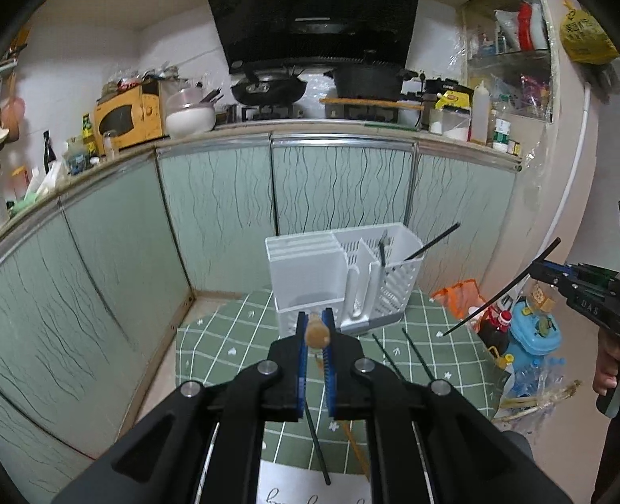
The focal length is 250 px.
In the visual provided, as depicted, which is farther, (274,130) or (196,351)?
(274,130)

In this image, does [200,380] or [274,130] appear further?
[274,130]

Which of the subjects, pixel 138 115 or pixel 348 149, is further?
pixel 138 115

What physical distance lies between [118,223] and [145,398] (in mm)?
662

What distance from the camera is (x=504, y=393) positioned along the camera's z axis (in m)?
0.31

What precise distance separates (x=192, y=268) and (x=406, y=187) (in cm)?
93.4

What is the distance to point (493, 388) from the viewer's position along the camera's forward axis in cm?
31.0

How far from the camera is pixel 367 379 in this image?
6.9 cm

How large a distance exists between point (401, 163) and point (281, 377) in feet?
2.52

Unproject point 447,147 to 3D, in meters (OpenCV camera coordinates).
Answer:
(0.435, -0.336, 0.642)

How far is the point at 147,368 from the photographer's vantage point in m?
0.71

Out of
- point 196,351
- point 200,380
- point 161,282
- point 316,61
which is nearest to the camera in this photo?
point 200,380

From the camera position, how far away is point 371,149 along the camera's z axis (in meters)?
0.69

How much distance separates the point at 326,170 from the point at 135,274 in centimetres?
73.9

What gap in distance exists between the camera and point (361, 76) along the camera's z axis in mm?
753

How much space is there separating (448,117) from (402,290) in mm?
681

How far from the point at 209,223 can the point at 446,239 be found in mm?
894

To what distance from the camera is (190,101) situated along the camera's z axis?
0.66 m

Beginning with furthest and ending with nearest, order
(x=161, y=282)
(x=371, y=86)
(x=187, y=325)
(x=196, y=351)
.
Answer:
(x=161, y=282) > (x=371, y=86) > (x=187, y=325) > (x=196, y=351)

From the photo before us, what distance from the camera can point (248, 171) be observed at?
2.514 ft

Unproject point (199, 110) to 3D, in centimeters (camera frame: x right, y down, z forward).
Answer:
(-37.3, -48.4, 67.4)

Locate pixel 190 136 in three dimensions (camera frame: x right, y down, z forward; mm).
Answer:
(-410, -400, 710)

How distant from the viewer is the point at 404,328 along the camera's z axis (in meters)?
0.45
